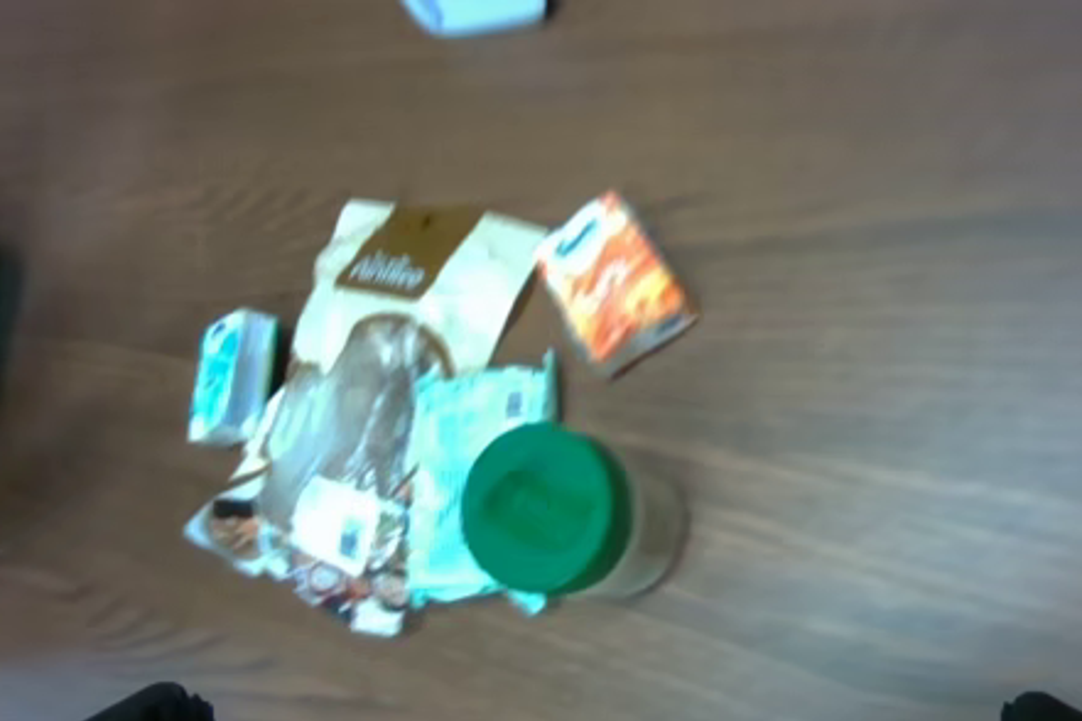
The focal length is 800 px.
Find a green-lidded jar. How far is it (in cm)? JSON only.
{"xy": [572, 518], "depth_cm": 29.7}
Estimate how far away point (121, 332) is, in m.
0.565
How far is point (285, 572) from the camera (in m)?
0.421
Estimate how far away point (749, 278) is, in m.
0.376
